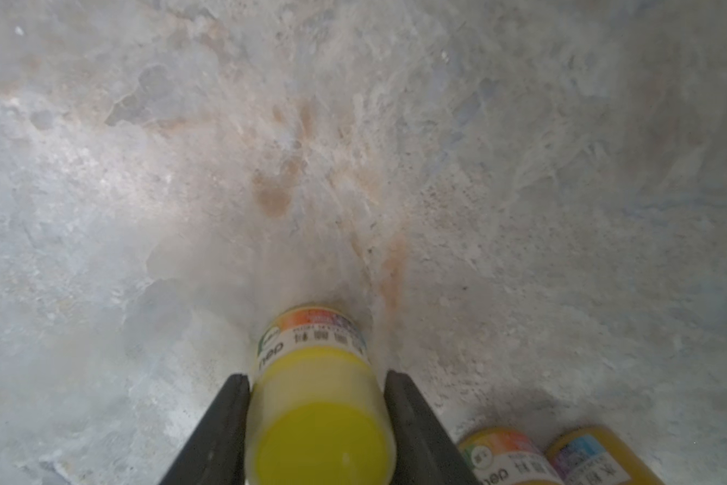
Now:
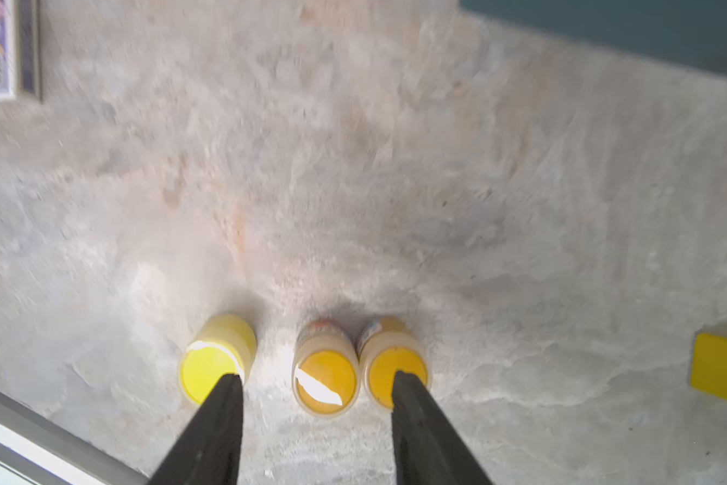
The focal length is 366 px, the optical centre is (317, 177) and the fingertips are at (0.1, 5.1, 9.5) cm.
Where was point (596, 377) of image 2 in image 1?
out of view
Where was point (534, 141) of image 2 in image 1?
out of view
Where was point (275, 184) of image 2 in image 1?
[479, 194]
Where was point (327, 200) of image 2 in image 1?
[563, 236]
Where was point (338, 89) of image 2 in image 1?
[650, 19]
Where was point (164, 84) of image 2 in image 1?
out of view
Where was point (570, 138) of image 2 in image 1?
out of view
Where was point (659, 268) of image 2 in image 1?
out of view
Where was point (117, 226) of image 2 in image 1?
[152, 235]
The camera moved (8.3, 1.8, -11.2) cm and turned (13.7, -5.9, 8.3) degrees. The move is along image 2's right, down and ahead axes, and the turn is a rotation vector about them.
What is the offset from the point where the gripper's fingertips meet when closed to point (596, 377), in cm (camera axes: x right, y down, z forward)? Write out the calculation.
Same point in image 1: out of view, so can't triangulate
Depth ≈ 20.9 cm
Right of the camera ≈ 16.0 cm
Down from the camera ≈ 10.6 cm
From the fingertips = (right, down, depth) − fingertips = (16.0, 10.6, 20.9) − (0.1, 5.1, 9.5) = (15.9, 5.5, 11.4) cm
Is that point where the fingertips would close? no
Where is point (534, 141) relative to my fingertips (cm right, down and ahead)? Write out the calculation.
Same point in image 1: out of view, so can't triangulate
Depth ≈ 21.0 cm
Right of the camera = (x − centre x) × depth ÷ focal length = (534 − 317) × 21.0 ÷ 366 = 12.5 cm
Down from the camera = (y − centre y) × depth ÷ focal length = (141 − 177) × 21.0 ÷ 366 = -2.1 cm
From the fingertips = (right, down, depth) − fingertips = (12.5, -2.1, 21.0) − (0.1, 5.1, 9.5) = (12.4, -7.2, 11.5) cm
Is that point where the fingertips would close? no
